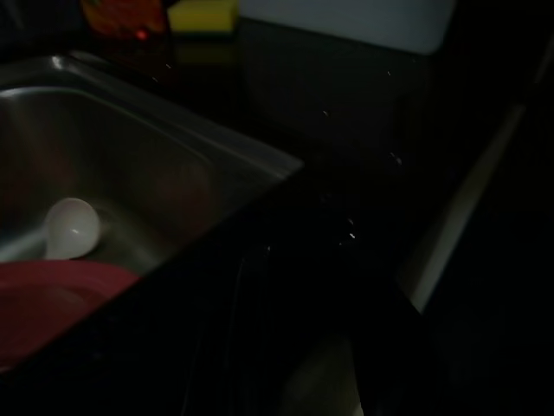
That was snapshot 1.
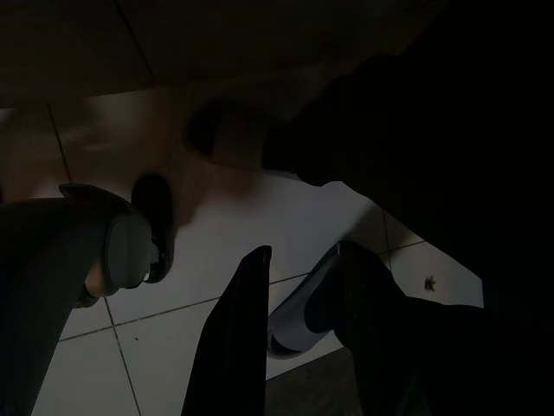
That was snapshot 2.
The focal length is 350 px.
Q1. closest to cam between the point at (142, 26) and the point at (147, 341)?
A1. The point at (142, 26).

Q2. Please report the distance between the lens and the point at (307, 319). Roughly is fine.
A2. 616 mm.

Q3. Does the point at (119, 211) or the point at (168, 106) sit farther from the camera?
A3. The point at (168, 106).

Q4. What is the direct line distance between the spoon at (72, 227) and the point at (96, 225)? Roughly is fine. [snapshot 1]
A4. 32 mm.

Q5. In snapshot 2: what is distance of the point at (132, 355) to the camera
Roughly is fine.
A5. 613 mm.

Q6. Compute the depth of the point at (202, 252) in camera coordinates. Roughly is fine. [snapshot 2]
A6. 613 mm.

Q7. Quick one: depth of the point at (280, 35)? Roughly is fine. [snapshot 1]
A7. 415 mm.

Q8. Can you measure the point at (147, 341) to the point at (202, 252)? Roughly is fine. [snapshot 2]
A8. 186 mm.

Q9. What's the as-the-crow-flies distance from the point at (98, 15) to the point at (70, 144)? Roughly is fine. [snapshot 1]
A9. 146 mm.

